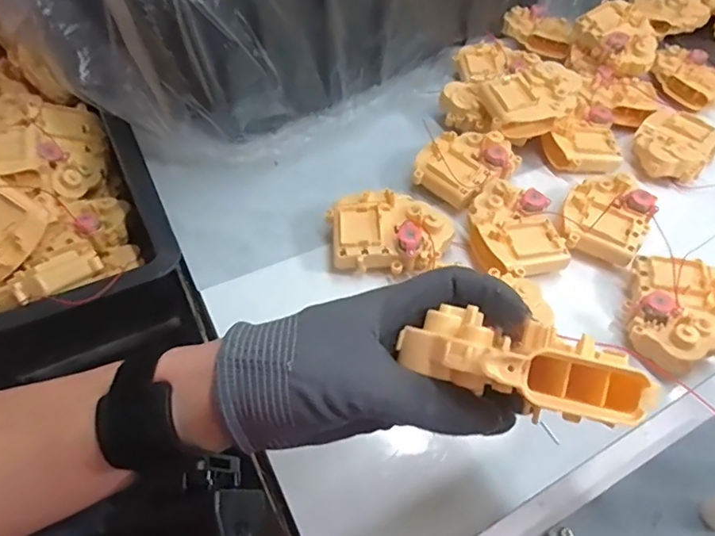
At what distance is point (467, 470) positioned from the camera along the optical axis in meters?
0.33

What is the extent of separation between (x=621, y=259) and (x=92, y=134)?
50.3cm

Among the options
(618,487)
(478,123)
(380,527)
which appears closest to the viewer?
(618,487)

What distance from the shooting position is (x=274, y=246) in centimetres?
46.4

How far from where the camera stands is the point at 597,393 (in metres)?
0.21

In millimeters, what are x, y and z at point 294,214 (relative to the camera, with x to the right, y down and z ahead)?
(-57, -49, 491)

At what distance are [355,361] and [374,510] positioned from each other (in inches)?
5.63

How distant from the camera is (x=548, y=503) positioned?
256 millimetres

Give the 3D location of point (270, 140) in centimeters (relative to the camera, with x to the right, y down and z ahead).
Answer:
(-8.4, -12.3, 52.5)

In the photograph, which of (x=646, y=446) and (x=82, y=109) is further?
(x=82, y=109)

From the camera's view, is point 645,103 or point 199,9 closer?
point 199,9

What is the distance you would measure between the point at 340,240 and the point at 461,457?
182 millimetres

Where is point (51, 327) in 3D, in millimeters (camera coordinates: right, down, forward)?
(-212, 41, 386)

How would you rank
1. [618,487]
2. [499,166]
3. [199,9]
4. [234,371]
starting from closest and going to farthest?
[234,371] → [618,487] → [199,9] → [499,166]

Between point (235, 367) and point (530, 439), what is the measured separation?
0.714 ft

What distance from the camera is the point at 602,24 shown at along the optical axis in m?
0.59

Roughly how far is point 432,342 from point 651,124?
0.44 m

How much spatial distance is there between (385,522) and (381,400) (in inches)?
5.36

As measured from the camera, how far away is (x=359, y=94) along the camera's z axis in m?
0.57

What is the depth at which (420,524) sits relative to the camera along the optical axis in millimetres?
311

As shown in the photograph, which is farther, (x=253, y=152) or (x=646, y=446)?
(x=253, y=152)

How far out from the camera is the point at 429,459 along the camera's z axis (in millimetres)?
338

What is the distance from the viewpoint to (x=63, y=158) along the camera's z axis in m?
0.50
